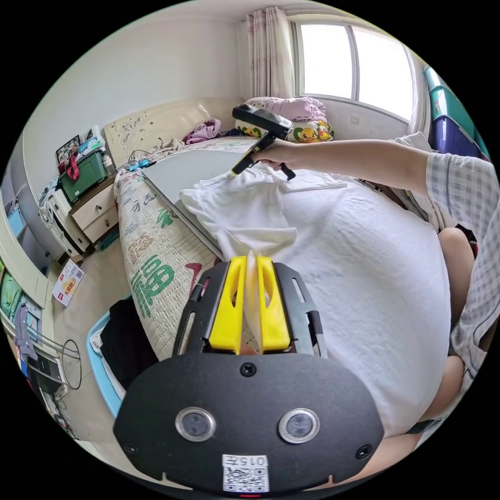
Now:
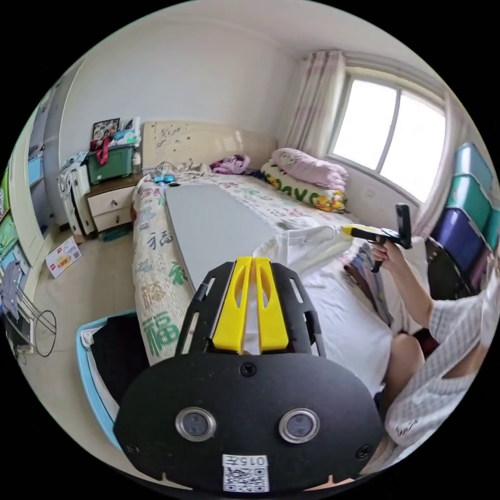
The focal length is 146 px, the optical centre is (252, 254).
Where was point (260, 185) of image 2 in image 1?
[239, 139]
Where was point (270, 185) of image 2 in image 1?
[248, 136]
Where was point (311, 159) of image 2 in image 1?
[282, 99]
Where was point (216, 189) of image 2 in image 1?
[194, 151]
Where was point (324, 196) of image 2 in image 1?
[309, 128]
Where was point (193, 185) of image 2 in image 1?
[170, 158]
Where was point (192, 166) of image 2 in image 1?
[164, 145]
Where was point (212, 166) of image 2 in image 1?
[184, 140]
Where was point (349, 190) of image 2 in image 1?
[332, 122]
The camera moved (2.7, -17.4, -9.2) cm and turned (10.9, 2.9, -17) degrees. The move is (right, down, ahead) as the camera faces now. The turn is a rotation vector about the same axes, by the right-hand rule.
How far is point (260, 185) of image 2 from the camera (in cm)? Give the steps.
In image 1: (239, 139)
Lens distortion: too large to triangulate
Depth by eye ≈ 157.1 cm
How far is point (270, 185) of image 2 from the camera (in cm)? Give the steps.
In image 1: (248, 136)
Lens distortion: too large to triangulate
Depth by eye ≈ 169.9 cm
